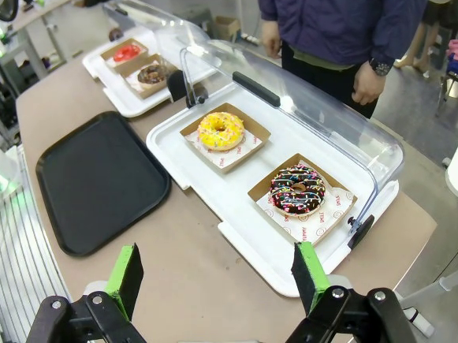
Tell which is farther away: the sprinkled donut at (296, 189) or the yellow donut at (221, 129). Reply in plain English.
Of the pair the sprinkled donut at (296, 189) and the yellow donut at (221, 129), the one farther out is the yellow donut.
